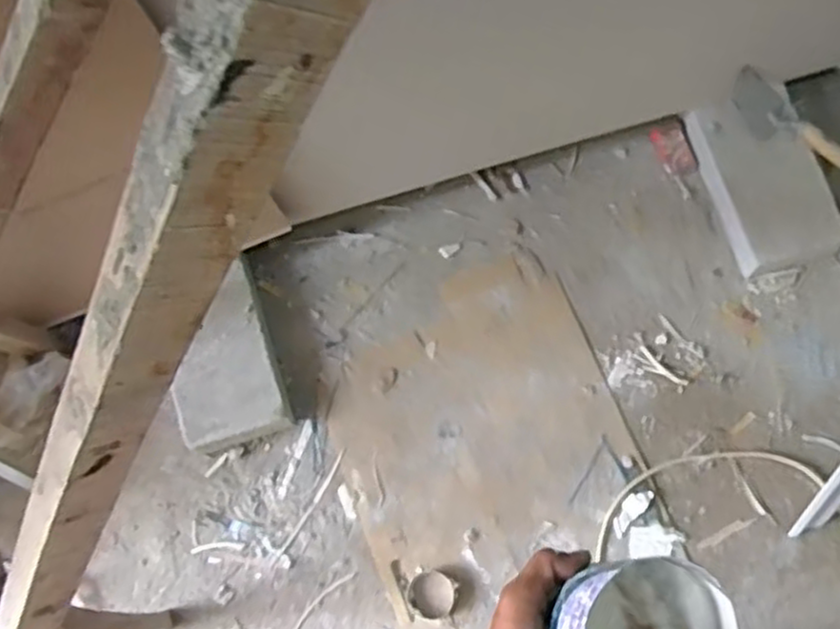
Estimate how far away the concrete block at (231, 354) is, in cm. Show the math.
Opposite edges: (234, 259), (285, 430)
Actual size ≈ 34.5 cm
Apparent size = √((285 − 234)² + (430 − 259)²) = 178 px
Focal length ≈ 750 px
Depth = focal length × actual size ÷ apparent size = 750 × 34.5 ÷ 178 = 145.4 cm
